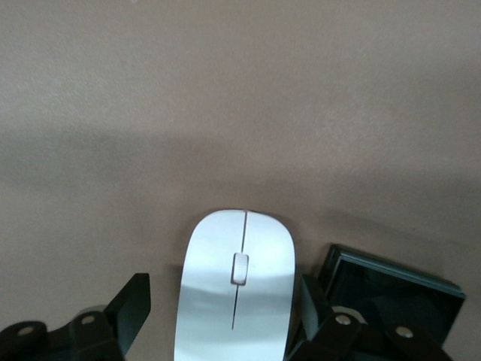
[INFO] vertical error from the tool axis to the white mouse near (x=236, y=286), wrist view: 1.6 cm up
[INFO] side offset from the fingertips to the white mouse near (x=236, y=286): 0.7 cm right
